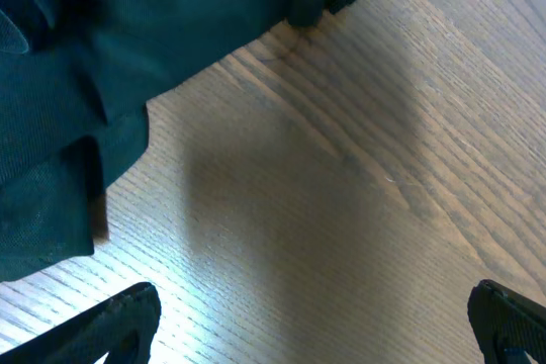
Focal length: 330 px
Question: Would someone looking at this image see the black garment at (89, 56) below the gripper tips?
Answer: No.

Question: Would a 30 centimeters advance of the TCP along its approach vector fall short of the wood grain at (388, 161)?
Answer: no

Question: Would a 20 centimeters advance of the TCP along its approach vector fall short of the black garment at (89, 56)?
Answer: no

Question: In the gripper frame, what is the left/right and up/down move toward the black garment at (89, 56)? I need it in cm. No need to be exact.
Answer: It's 11 centimeters left and 6 centimeters up in the gripper's frame.

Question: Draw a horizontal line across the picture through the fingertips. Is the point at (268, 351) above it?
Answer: No.

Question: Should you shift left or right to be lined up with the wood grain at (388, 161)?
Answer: Right!

